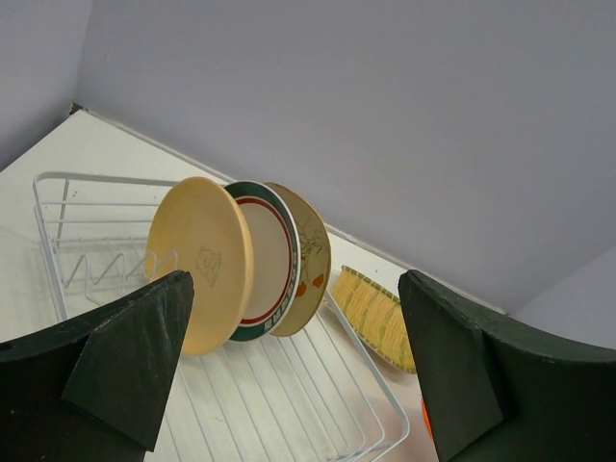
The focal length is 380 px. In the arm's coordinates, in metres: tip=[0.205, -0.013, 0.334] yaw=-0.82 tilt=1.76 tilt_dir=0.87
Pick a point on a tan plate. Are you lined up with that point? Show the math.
Tan plate: pixel (199, 221)
Where the gripper would land, going straight down: below the picture
Gap right in the picture ≈ -0.029 m
Gap up in the picture ≈ 0.237 m
Picture right, in the arm's axes = (cos(yaw), sin(yaw)) = (cos(-0.82), sin(-0.82)) = (0.682, -0.731)
Picture up, in the arm's axes = (-sin(yaw), cos(yaw)) = (0.731, 0.682)
Move = gap right × picture right + gap up × picture up = -0.029 × (0.682, -0.731) + 0.237 × (0.731, 0.682) = (0.153, 0.183) m
Target = tip + move = (0.205, -0.013) + (0.153, 0.183) = (0.358, 0.170) m
Length of the move = √(0.153² + 0.183²) = 0.239 m
Lined up (within 0.02 m)? 0.239 ≥ 0.02, so no
